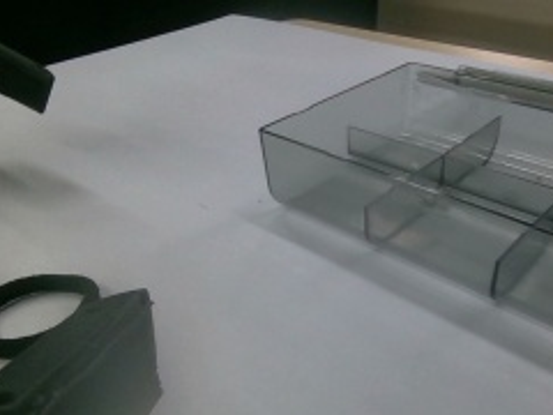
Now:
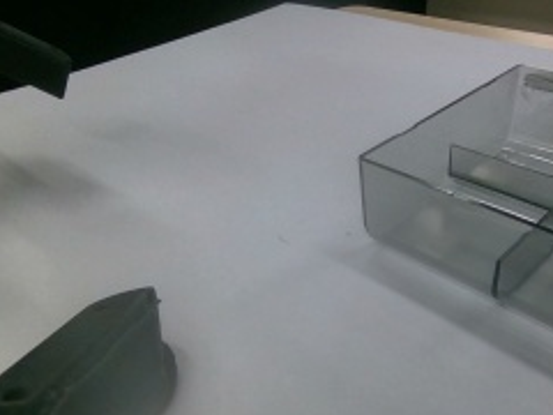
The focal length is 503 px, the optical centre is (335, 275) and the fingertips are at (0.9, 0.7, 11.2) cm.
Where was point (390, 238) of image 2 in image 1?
[295, 203]
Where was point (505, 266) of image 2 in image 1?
[375, 213]
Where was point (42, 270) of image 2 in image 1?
[9, 251]
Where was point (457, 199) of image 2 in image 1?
[347, 164]
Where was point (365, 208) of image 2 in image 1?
[268, 175]
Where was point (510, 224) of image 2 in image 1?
[384, 183]
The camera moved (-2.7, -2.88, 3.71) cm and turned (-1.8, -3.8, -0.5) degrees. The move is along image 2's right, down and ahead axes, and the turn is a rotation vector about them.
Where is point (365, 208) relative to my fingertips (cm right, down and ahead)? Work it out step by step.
Same point in image 1: (268, 175)
Lens distortion: small
Without the rotation = (268, 175) rotated by (1.8, 3.8, 0.5) degrees = (302, 159)
Parallax in x = 302 − 365 = -63 px
Pixels from centre = 302 − 335 = -33 px
Depth = (focal length × move right − pixels from centre × move ahead) ÷ parallax = (503 × (-2.7) − (-33) × 3.71) ÷ (-63) = (-1358.1 − (-122.43)) ÷ (-63) = -1235.67 ÷ (-63) = 19.6 cm
Right of the camera = (x − centre x) × depth ÷ focal length = (365 − 335) × 19.6 ÷ 503 = 1.2 cm
Down from the camera = (y − centre y) × depth ÷ focal length = (208 − 275) × 19.6 ÷ 503 = -2.6 cm
From the fingertips = (right, down, depth) − fingertips = (1.2, -2.6, 19.6) − (0.9, 0.7, 11.2) = (0.3, -3.3, 8.4) cm
Between the fingers? no
